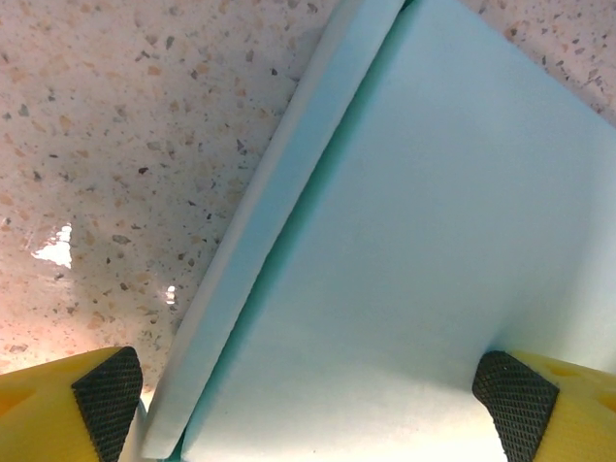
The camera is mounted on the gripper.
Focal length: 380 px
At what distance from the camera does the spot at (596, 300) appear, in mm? 108 millimeters.
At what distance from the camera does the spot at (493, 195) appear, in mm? 87 millimeters.
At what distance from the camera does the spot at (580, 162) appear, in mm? 94 millimeters.
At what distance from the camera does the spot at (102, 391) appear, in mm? 78 millimeters.
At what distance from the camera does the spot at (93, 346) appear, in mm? 109 millimeters.
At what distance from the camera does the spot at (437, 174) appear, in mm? 81 millimeters.
